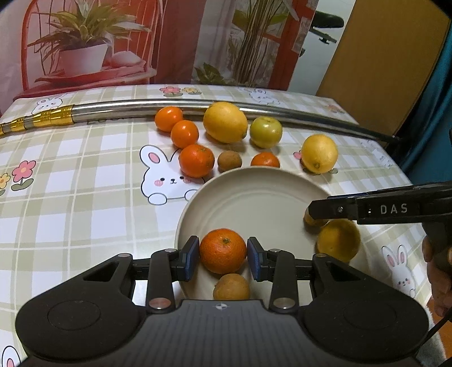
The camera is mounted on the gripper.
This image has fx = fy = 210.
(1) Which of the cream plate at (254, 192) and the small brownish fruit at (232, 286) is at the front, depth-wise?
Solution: The small brownish fruit sits closer.
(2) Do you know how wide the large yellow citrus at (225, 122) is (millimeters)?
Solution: The large yellow citrus at (225, 122): about 59 mm.
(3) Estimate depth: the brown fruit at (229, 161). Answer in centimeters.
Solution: Looks like 22.3 cm.
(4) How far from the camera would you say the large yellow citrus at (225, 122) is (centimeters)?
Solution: About 24.1 cm.
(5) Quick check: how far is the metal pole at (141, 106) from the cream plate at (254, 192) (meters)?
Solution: Around 0.191 m.
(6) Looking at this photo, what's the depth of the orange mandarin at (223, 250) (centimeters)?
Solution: Roughly 13.3 cm from the viewpoint.
